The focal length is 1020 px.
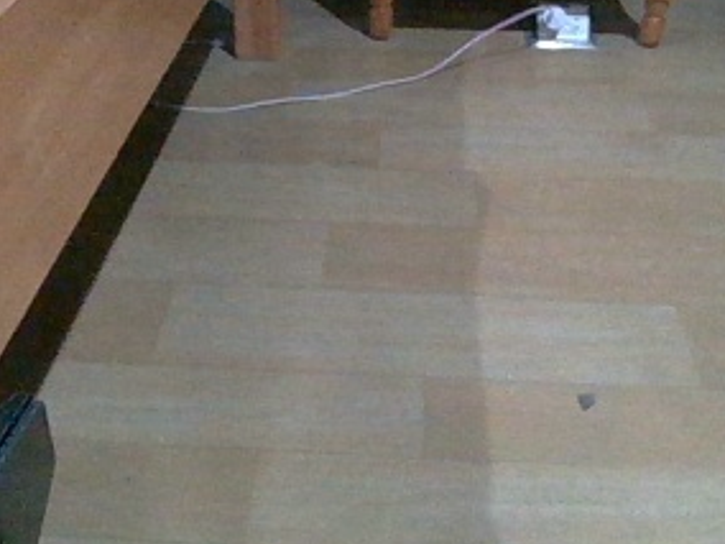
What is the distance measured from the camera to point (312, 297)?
1.003 m

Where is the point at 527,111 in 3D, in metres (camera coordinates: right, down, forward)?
(0.218, -0.214, 1.344)

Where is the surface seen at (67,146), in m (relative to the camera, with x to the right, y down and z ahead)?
(-0.208, -0.089, 0.716)

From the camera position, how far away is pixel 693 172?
1.202 m

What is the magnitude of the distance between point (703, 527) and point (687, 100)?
755 millimetres

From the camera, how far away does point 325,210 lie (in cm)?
113.1

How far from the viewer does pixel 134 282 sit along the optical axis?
101.6cm

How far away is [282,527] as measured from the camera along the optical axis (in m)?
0.764

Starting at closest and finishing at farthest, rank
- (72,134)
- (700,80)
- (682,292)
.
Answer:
1. (72,134)
2. (682,292)
3. (700,80)

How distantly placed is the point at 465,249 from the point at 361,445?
306 millimetres

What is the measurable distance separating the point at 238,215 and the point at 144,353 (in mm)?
249

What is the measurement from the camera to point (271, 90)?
1.402 meters

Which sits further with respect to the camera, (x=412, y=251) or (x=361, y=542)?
(x=412, y=251)

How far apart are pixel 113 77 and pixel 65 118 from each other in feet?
0.449

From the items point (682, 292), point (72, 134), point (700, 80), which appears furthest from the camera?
point (700, 80)

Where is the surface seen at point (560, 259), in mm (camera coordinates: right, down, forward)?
(204, -14, 1052)

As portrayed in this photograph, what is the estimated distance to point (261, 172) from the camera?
1204mm

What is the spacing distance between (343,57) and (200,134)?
1.016ft

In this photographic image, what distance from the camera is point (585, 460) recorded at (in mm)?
826

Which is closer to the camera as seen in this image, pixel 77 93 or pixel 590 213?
pixel 77 93

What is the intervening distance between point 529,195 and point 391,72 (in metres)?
0.383

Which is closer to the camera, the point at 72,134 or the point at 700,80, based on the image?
the point at 72,134

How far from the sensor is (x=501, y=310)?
3.230ft
